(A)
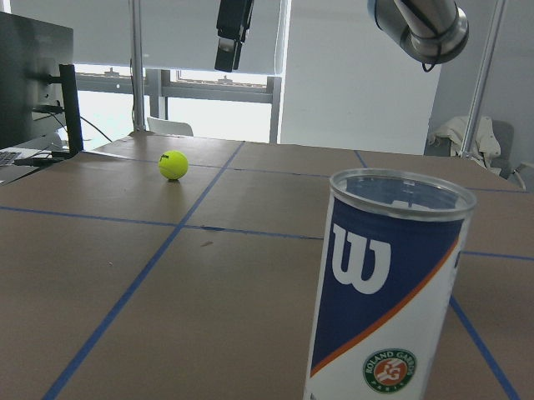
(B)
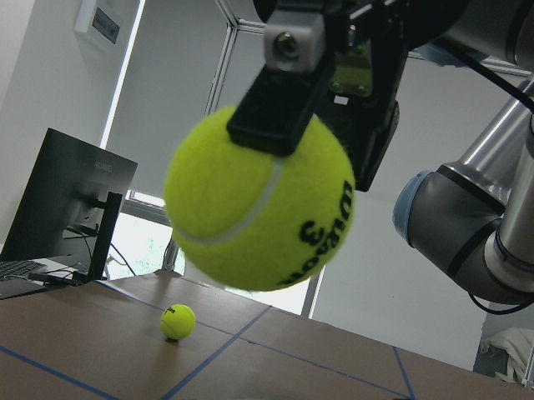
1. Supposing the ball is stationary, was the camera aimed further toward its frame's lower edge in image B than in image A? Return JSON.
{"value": "no"}
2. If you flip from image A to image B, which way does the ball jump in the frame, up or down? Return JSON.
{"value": "down"}
